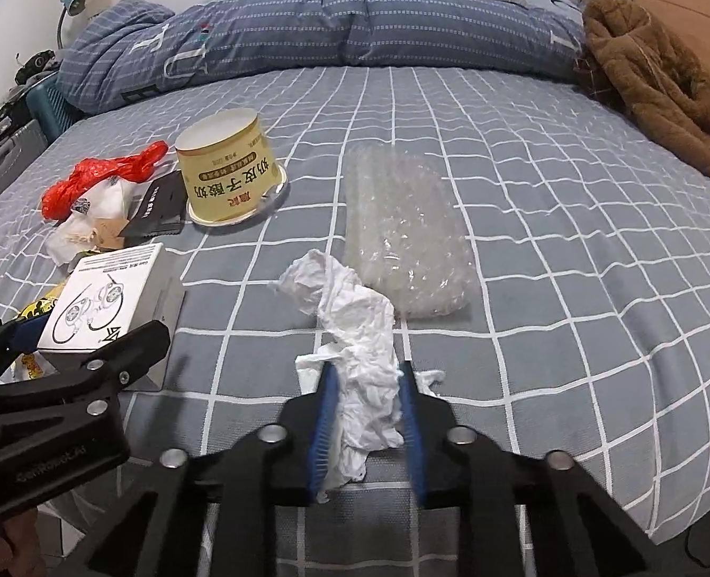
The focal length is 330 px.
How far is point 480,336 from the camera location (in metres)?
0.160

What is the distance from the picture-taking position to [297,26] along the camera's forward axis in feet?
1.780

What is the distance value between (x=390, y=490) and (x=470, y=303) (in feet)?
0.355

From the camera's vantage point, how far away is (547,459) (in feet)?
0.203

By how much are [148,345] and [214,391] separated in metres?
0.039

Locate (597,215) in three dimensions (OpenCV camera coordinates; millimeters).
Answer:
(207, -64, 219)

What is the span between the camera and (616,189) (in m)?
0.240

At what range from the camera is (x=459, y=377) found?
146 millimetres

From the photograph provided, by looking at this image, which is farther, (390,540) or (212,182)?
(212,182)

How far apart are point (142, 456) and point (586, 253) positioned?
0.299m

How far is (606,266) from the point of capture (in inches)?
7.20

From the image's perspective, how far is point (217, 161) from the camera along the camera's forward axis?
7.53 inches

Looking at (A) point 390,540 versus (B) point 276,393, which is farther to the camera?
(B) point 276,393

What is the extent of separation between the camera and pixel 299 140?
31.7 cm

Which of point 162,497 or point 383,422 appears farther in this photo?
point 383,422

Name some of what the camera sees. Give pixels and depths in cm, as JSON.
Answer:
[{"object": "crumpled tissue", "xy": [357, 329], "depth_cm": 12.7}]

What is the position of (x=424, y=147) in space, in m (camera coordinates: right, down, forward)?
(0.067, -0.138, 0.292)

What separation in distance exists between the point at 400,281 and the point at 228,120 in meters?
0.171
